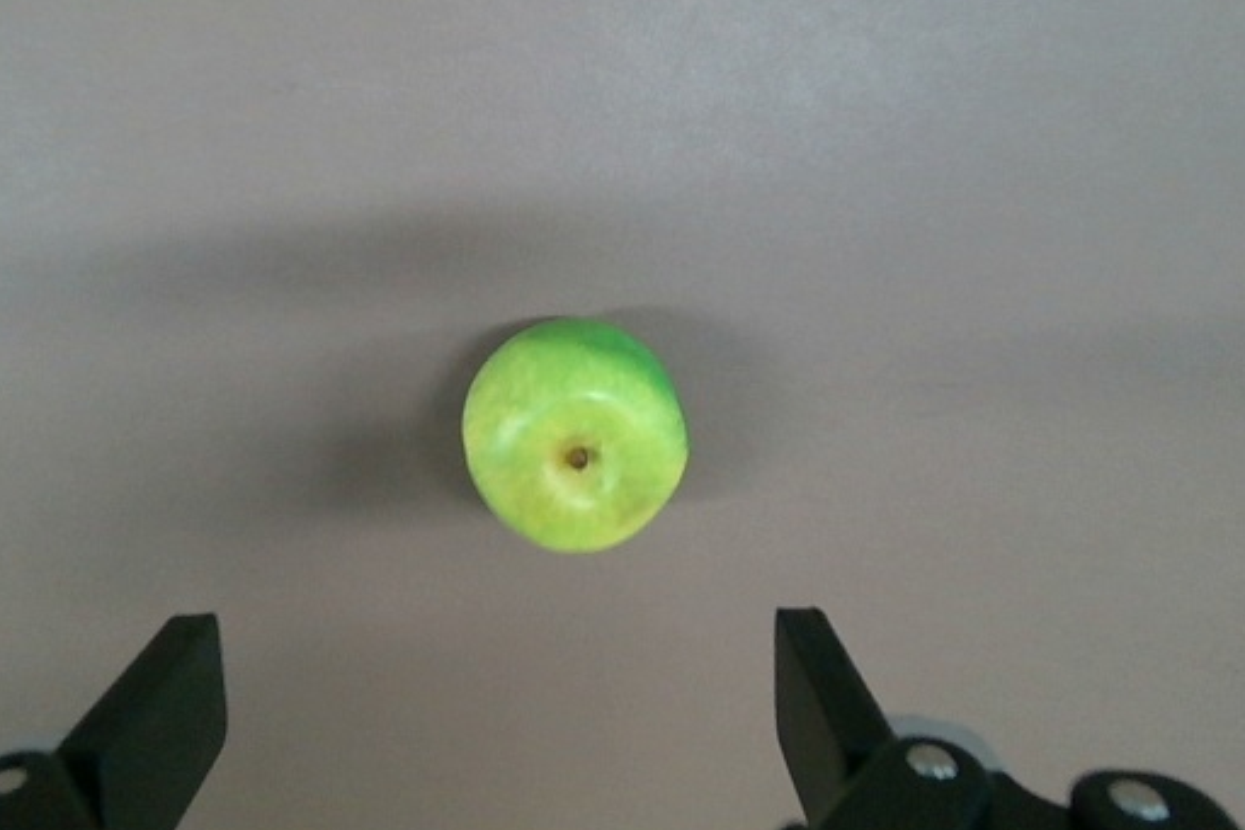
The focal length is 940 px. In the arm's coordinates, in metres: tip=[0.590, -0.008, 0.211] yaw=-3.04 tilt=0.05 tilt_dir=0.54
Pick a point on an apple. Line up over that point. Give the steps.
Apple: at (573, 423)
Going straight down, the gripper lands at: (547, 400)
Offset right in the picture ≈ 0.009 m
Offset up in the picture ≈ -0.008 m
Picture right, in the arm's axes = (cos(yaw), sin(yaw)) = (cos(-3.04), sin(-3.04)) = (-0.995, -0.101)
Picture up, in the arm's axes = (-sin(yaw), cos(yaw)) = (0.101, -0.995)
Move = offset right × picture right + offset up × picture up = 0.009 × (-0.995, -0.101) + (-0.008) × (0.101, -0.995) = (-0.010, 0.007) m
Target = tip + move = (0.590, -0.008) + (-0.010, 0.007) = (0.580, -0.001) m
Distance to move = √((-0.010)² + 0.007²) = 0.012 m
Lined up to begin with (within 0.02 m)? 0.012 < 0.02, so yes
